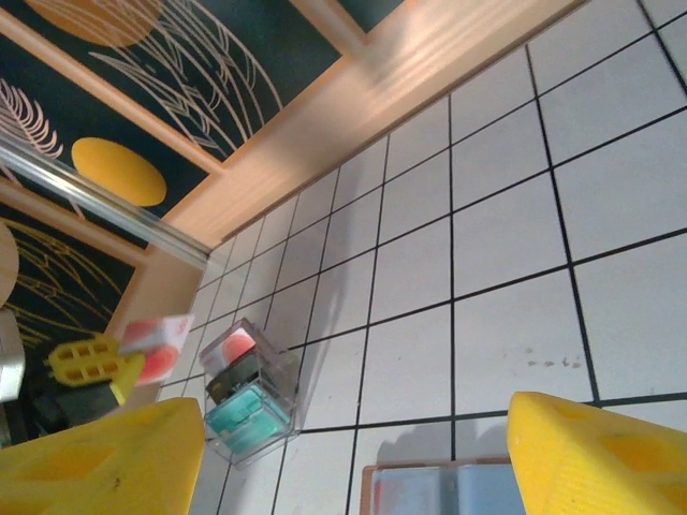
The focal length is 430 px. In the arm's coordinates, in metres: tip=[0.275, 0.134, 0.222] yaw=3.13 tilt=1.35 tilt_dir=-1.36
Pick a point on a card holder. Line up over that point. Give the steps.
Card holder: pixel (451, 496)
Going straight down, the gripper lands: below the image
Error right in the image ≈ -0.104 m
Error up in the image ≈ 0.049 m
Image right, in the arm's axes = (cos(yaw), sin(yaw)) = (cos(3.13), sin(3.13)) = (-1.000, 0.012)
Image up, in the arm's axes = (-sin(yaw), cos(yaw)) = (-0.012, -1.000)
Move = error right * image right + error up * image up = -0.104 * (-1.000, 0.012) + 0.049 * (-0.012, -1.000) = (0.103, -0.050) m
Target = tip + move = (0.275, 0.134) + (0.103, -0.050) = (0.378, 0.084) m
Distance to move = sqrt(0.103^2 + (-0.050)^2) = 0.114 m
Lined up already (within 0.02 m)? 0.114 >= 0.02, so no
